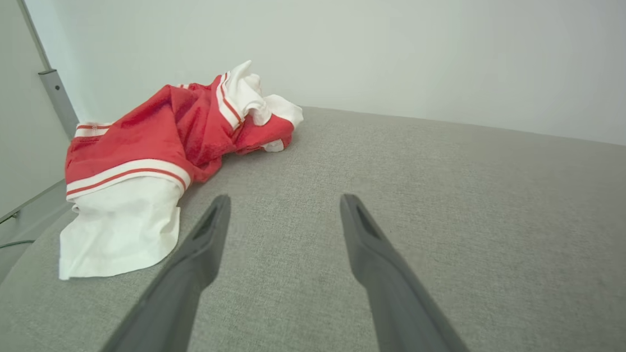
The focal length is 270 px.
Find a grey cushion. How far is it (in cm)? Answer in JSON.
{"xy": [505, 207], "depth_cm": 25.8}
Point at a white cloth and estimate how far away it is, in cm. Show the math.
Pixel: (118, 238)
Endpoints: (62, 231), (178, 222)
Span in the image = √((178 - 62)² + (231 - 222)²) = 116 px
True span ≈ 11.3 cm
Distance = focal length × true span / span in the image = 270 × 11.3 / 116 = 26.3 cm
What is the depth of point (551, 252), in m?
0.218
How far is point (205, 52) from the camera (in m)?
0.677
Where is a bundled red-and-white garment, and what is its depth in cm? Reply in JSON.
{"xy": [138, 158], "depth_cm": 26.6}
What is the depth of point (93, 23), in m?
0.718
